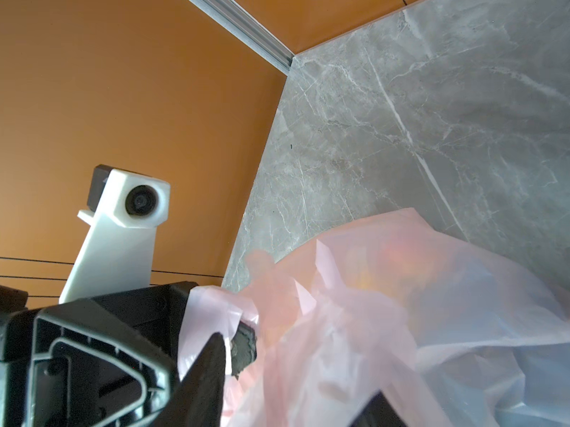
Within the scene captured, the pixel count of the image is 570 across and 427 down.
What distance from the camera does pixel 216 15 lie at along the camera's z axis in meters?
0.555

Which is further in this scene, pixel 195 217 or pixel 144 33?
pixel 195 217

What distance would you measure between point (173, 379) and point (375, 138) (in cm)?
37.9

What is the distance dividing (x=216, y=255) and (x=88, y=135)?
0.401m

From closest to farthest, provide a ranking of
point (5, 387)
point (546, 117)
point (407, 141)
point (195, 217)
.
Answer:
point (5, 387), point (546, 117), point (407, 141), point (195, 217)

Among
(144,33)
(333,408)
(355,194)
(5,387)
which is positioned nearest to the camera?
(333,408)

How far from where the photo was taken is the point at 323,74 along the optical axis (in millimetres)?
516

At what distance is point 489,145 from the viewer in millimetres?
266

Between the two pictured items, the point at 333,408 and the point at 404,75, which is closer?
the point at 333,408

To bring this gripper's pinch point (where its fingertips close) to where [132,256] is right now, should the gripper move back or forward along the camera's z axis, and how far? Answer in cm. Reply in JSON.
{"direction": "forward", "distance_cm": 6.7}

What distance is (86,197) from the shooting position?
50.4 centimetres

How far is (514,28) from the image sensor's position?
0.883ft

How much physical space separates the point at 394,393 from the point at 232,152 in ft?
2.140

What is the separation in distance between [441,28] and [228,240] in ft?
2.073

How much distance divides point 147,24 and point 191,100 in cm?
15.8

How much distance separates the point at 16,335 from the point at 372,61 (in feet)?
1.692

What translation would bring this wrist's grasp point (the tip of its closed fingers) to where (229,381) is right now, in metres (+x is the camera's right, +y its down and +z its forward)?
(-0.026, 0.033, 0.030)

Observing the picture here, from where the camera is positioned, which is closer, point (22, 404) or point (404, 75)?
point (22, 404)

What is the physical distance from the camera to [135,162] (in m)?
0.538

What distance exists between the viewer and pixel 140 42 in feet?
1.616

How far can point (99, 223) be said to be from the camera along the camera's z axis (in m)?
0.148

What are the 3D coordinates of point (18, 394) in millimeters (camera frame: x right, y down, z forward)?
(-125, 80, 112)

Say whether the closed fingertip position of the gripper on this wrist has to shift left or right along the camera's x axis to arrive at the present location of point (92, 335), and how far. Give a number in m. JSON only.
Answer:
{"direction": "left", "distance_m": 0.090}

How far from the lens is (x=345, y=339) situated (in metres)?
0.090

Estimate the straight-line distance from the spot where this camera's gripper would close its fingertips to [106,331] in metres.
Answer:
0.088

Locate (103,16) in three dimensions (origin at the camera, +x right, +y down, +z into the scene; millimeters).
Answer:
(-356, -361, 451)

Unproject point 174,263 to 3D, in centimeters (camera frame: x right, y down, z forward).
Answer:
(-29.9, 12.4, 64.2)
